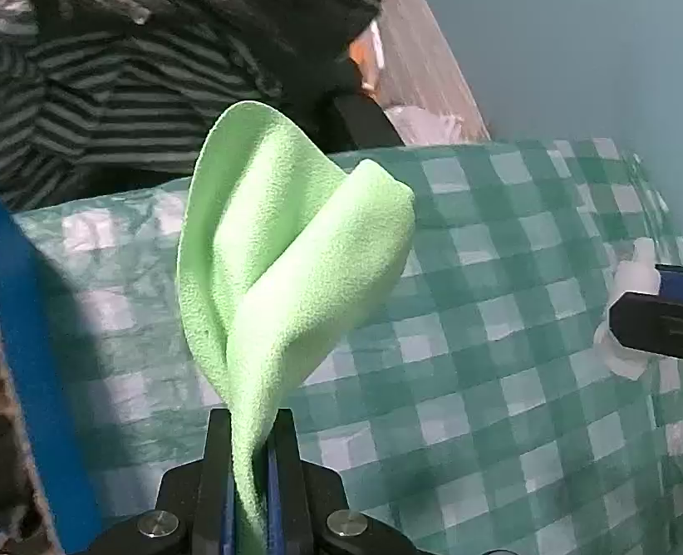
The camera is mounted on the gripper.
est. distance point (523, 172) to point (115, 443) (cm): 39.2
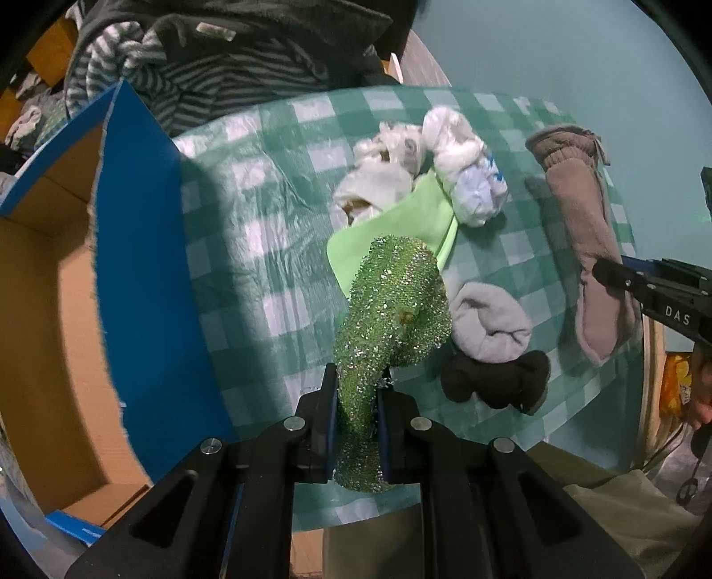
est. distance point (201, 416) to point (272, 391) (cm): 5.8
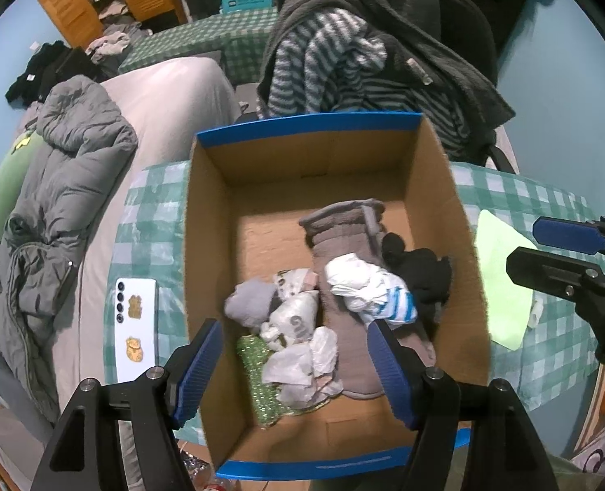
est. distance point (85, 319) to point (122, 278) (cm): 49.0
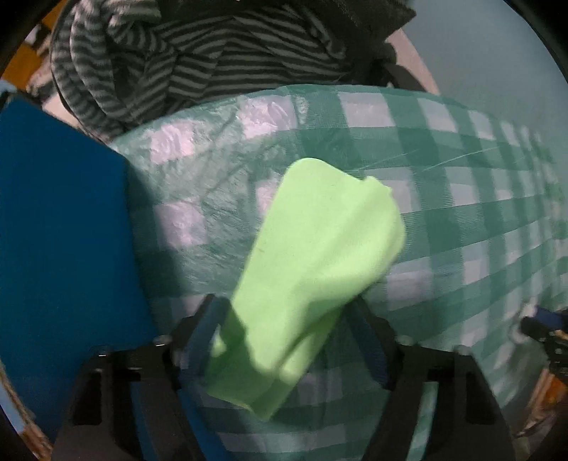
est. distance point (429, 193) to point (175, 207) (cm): 16.8
